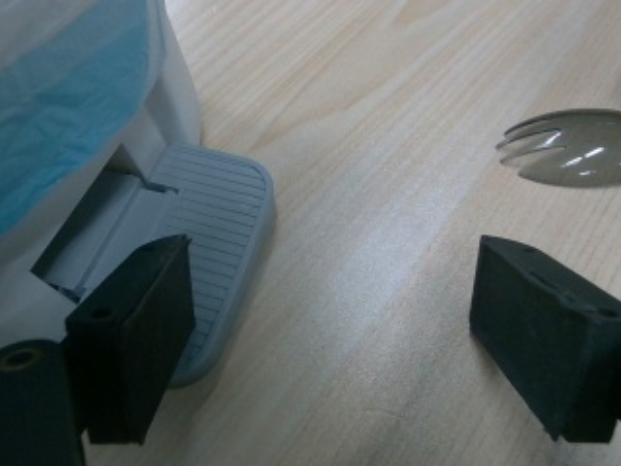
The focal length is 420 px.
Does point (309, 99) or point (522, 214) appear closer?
point (522, 214)

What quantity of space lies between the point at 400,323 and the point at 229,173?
0.065 meters

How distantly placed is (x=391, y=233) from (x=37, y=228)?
0.091 meters

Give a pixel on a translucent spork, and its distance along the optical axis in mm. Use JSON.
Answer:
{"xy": [581, 148], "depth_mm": 133}

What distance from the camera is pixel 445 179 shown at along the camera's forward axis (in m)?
0.134

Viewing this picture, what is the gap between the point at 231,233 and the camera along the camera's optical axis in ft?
0.390

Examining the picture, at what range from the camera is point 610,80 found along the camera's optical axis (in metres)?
0.148

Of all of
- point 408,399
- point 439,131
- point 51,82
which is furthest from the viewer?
point 439,131

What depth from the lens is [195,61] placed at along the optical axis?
0.185m

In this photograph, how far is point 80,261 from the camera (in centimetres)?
11.3

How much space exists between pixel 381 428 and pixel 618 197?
0.311ft

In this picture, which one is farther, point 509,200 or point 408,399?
point 509,200

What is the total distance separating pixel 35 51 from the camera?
0.208 ft

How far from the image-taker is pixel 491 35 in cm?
16.8

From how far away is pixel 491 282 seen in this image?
8.4 cm

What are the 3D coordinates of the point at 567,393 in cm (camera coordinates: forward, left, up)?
(6.5, -3.9, -2.4)

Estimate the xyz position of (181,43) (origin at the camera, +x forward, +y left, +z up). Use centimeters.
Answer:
(19.4, 6.0, 8.8)

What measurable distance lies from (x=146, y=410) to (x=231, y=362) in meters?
0.040
